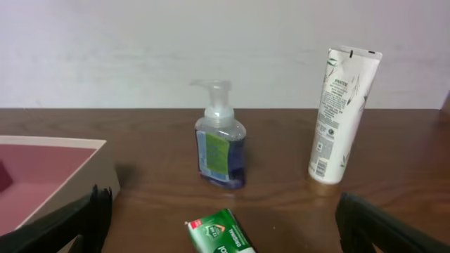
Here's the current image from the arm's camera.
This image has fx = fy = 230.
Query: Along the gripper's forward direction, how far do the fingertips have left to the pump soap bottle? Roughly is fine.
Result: 20 centimeters
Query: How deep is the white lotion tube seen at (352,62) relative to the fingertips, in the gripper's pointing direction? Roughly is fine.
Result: 19 centimeters
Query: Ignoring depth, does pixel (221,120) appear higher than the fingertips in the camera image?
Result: yes
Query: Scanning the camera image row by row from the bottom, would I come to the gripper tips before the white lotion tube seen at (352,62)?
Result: yes
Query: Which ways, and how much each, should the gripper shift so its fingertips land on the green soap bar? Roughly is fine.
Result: 1 centimeter to the left, 14 centimeters down, 10 centimeters forward
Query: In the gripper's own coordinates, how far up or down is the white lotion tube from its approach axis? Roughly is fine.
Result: 3 centimeters up
